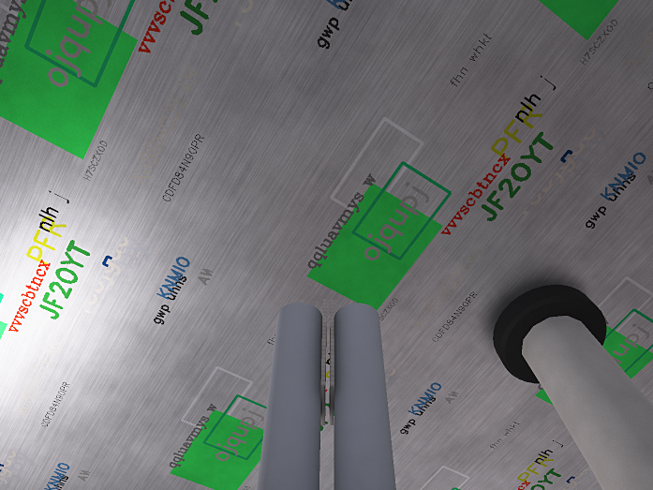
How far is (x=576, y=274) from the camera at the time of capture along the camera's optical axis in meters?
0.43

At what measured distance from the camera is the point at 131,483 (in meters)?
0.50

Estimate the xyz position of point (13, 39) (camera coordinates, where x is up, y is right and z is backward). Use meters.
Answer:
(0.128, -0.195, -0.327)

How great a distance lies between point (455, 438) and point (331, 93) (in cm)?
34.5

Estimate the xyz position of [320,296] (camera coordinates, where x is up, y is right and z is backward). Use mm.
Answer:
(-42, -4, -422)

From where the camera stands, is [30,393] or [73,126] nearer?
[73,126]

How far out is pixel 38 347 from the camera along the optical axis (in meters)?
0.43

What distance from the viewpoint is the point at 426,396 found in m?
0.47

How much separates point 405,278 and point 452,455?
210 mm

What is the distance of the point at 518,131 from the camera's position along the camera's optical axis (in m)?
0.37

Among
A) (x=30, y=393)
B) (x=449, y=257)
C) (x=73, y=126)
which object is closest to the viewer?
(x=73, y=126)

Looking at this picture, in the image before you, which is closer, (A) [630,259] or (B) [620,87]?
(B) [620,87]

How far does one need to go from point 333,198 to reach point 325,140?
0.144 feet

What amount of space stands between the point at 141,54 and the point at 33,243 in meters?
0.16

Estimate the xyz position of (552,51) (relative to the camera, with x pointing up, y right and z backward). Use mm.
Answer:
(130, 152, -351)

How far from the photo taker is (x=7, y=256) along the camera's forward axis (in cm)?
39.0

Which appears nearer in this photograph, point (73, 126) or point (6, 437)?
point (73, 126)

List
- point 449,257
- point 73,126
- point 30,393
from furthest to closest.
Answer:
point 30,393, point 449,257, point 73,126

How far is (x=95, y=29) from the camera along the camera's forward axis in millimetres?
327

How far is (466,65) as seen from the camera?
13.81 inches

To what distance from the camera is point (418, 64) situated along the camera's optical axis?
1.143ft

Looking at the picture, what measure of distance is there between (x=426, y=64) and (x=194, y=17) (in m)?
0.15

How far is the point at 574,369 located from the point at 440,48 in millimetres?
241
